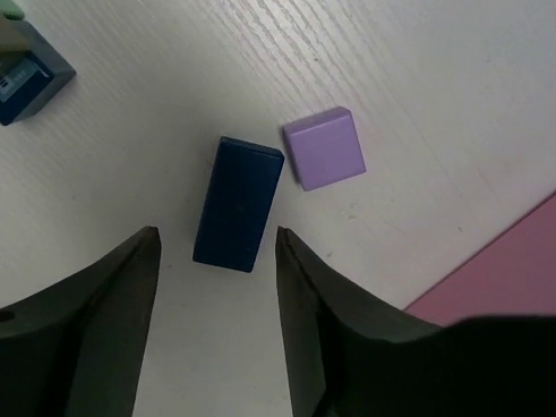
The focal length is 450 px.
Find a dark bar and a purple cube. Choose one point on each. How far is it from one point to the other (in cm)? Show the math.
Dark bar: pixel (237, 203), depth ≈ 20.3 cm
Purple cube: pixel (324, 146), depth ≈ 19.6 cm
Offset in the image plane ≈ 4.6 cm
Depth offset = 20.3 − 19.6 = 0.7 cm
Total distance = √(offset in the image plane² + depth offset²) = √(4.6² + 0.7²) = 4.7 cm
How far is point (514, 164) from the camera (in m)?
0.22
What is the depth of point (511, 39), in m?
0.20
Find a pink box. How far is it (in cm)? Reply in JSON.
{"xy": [536, 261], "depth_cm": 23.2}
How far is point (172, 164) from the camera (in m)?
0.21
